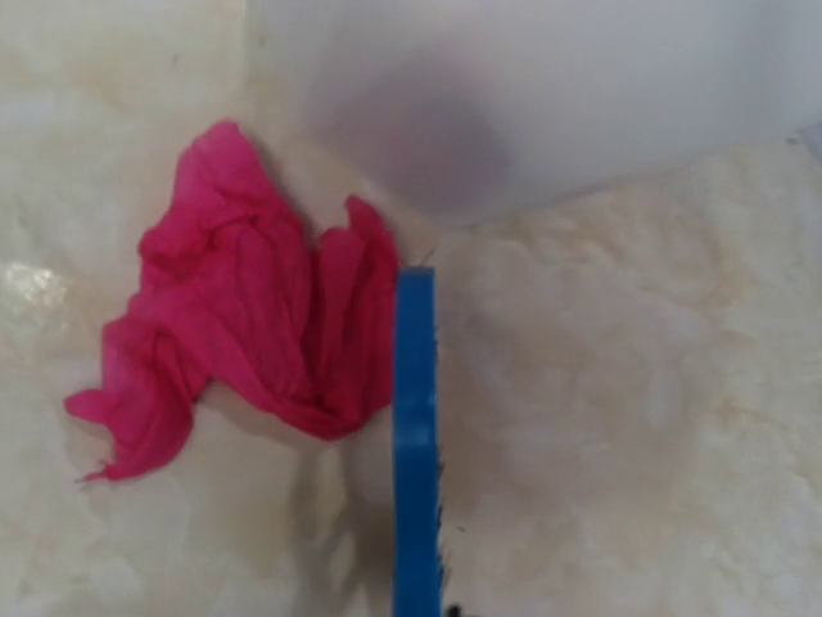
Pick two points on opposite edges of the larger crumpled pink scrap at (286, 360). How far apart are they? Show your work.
Actual span ≈ 8.2 cm
Edge pixels: (137, 290), (385, 407)
Apparent span = √((385 − 137)² + (407 − 290)²) = 274 px
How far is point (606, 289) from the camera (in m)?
0.273
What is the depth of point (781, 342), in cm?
33.5
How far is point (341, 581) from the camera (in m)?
0.190
